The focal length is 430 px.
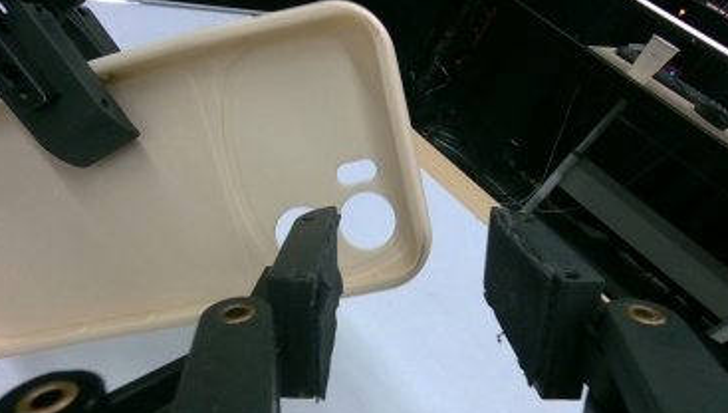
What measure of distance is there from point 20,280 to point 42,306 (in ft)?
0.035

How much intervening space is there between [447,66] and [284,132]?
2.029 meters

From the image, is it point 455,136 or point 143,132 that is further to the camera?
point 455,136

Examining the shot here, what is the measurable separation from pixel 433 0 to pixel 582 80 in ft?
2.111

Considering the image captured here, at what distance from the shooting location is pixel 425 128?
6.784 ft

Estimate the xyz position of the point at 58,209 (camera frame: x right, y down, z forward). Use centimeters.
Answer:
(-9.7, 0.1, 13.8)

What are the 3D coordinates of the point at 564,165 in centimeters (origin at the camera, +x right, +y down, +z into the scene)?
(74.9, -15.2, 158.8)

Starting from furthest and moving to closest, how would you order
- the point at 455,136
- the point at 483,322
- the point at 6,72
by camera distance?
the point at 455,136 → the point at 483,322 → the point at 6,72

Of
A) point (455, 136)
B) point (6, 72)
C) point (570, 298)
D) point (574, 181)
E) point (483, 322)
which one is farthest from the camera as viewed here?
point (455, 136)

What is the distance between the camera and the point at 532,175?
1.946 meters

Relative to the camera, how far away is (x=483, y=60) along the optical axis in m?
1.921

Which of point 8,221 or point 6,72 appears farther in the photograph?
point 8,221

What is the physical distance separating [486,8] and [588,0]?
0.546m

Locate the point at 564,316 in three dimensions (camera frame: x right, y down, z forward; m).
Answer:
(0.034, 0.018, 0.071)

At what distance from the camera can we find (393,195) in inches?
5.34

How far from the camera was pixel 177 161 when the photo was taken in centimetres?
13.4

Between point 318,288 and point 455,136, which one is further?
point 455,136

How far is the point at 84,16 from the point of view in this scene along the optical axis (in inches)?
5.42

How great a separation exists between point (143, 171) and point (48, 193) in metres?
0.032

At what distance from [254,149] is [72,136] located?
4.9 cm

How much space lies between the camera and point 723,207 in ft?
4.889

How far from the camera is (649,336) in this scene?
6.1cm

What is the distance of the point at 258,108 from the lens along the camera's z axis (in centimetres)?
13.1
